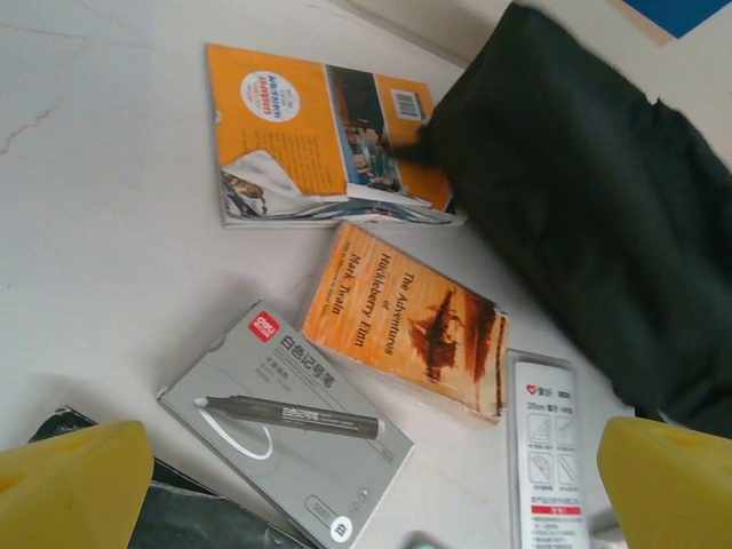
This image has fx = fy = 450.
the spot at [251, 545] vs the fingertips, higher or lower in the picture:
lower
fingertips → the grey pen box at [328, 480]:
205 millimetres
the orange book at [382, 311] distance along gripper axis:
227 millimetres
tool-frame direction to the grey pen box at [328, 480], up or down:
down
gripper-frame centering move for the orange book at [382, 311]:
9 millimetres to the right, 102 millimetres down
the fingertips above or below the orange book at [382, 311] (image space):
below
